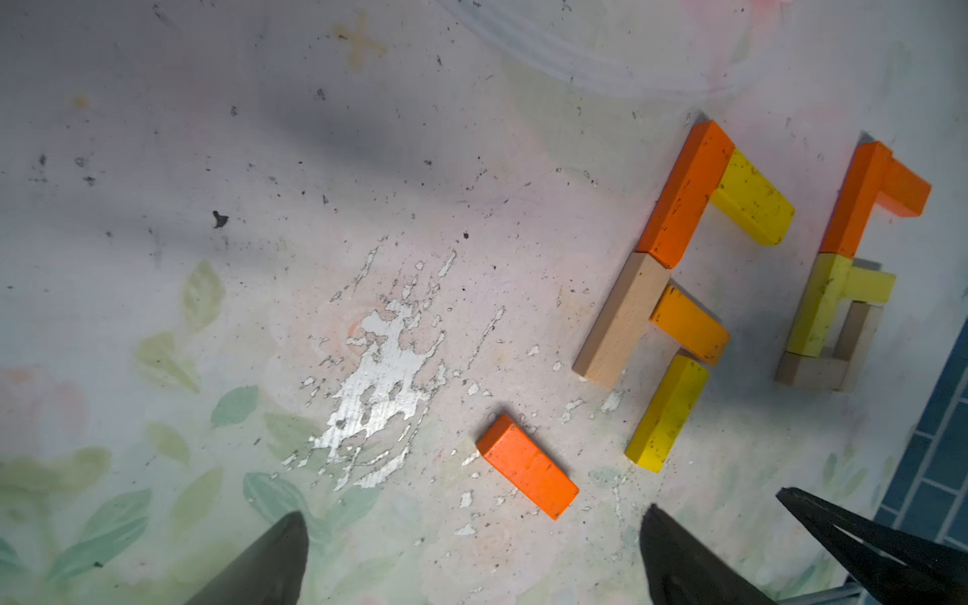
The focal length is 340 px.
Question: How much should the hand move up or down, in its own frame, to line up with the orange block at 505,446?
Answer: The up/down offset of the orange block at 505,446 from the tool axis, in the tool frame, is 0.08 metres down.

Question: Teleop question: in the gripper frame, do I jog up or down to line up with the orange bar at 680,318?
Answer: In the gripper's own frame, pointing straight at the orange bar at 680,318 requires the gripper to move down.

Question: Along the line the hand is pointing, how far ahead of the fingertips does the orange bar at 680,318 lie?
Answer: Along where the gripper points, the separation between its tips and the orange bar at 680,318 is 0.16 metres.

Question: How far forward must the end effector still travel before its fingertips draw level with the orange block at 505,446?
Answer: The axial distance from the jaws to the orange block at 505,446 is 0.10 metres.

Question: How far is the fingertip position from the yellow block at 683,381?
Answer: The yellow block at 683,381 sits 0.24 metres from the gripper's fingertips.

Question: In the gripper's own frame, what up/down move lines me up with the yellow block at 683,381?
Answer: The gripper's vertical error to the yellow block at 683,381, expressed in its own frame, is 0.07 metres down.

